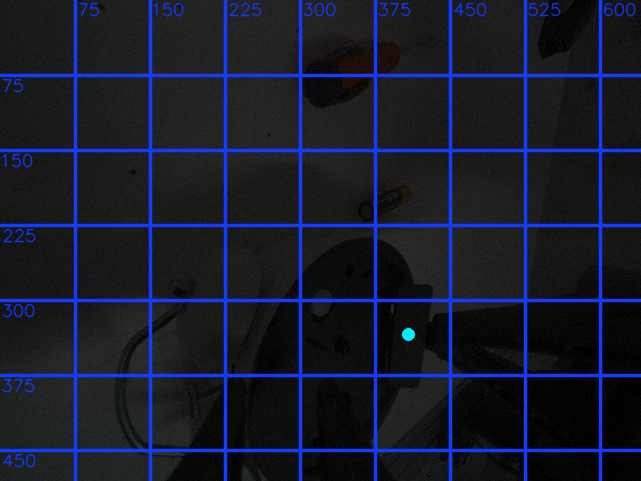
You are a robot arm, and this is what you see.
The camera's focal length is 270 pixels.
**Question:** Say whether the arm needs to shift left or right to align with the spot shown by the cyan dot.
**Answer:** Right

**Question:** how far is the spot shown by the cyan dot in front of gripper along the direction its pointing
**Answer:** About 4.1 centimeters

